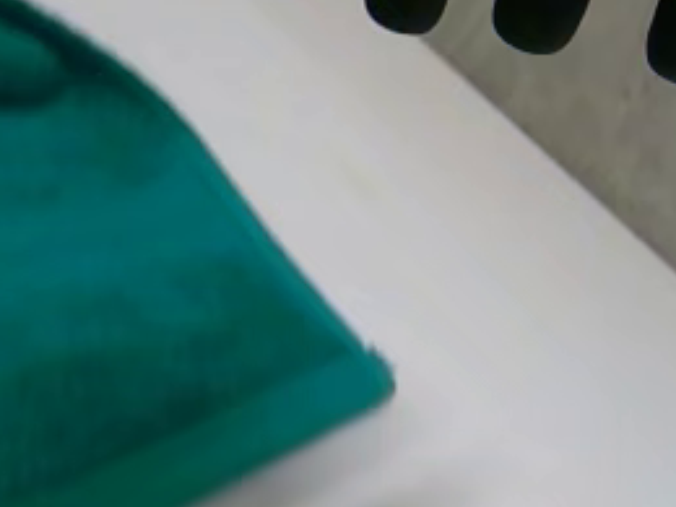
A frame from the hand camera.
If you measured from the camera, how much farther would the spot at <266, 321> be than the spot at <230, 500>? The spot at <266, 321> is 0.055 metres farther back.
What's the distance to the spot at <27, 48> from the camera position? Around 0.317 metres.
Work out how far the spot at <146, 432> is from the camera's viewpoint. 0.240 metres, roughly.
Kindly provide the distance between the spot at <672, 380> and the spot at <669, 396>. Just about 0.019 metres.
